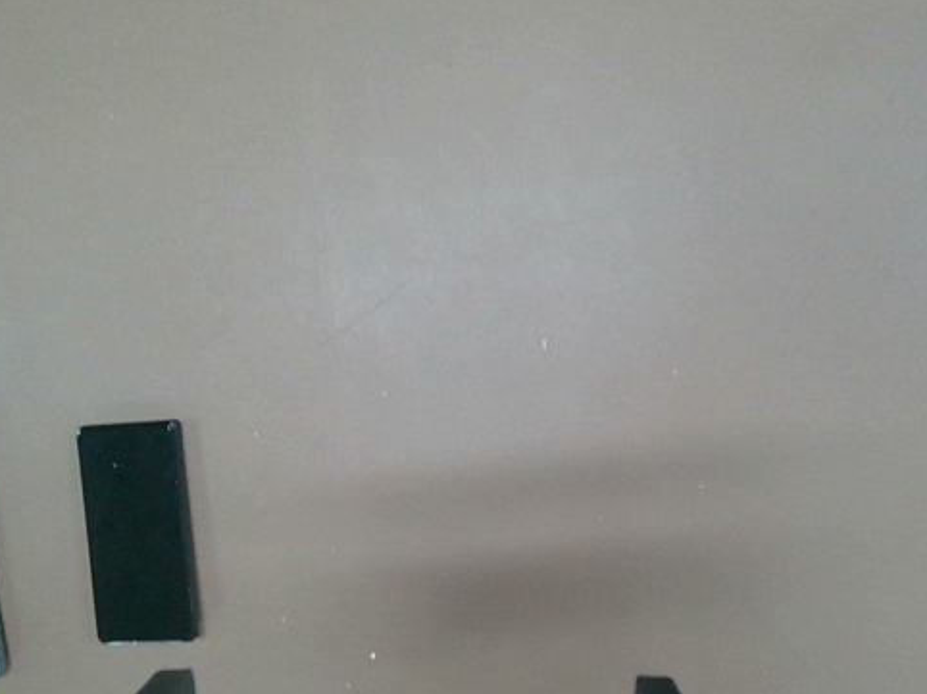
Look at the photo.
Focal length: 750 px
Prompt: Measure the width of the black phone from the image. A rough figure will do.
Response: approximately 7 centimetres

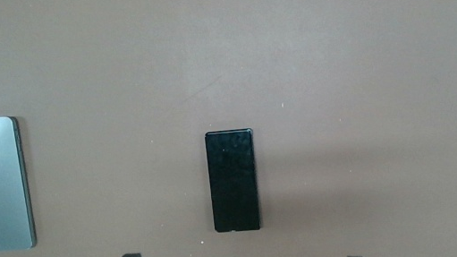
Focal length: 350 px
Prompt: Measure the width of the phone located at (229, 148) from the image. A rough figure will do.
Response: approximately 7 centimetres

